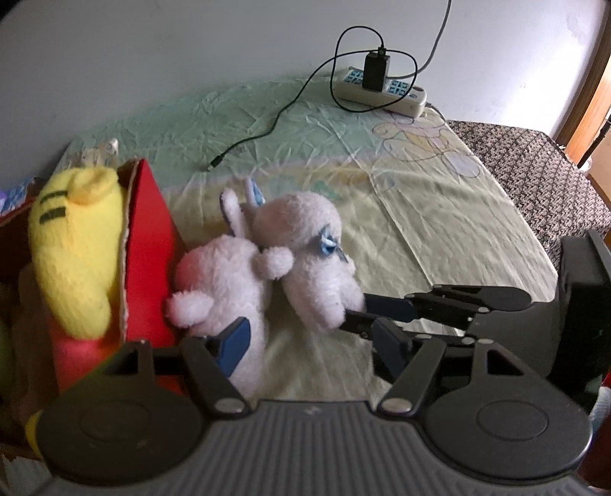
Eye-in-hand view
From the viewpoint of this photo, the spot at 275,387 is 207 mm away.
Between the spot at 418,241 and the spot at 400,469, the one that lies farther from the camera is the spot at 418,241.
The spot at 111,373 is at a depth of 67 mm.
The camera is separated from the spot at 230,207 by 217 mm.
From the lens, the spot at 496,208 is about 330 mm away.
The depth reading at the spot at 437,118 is 454 mm.
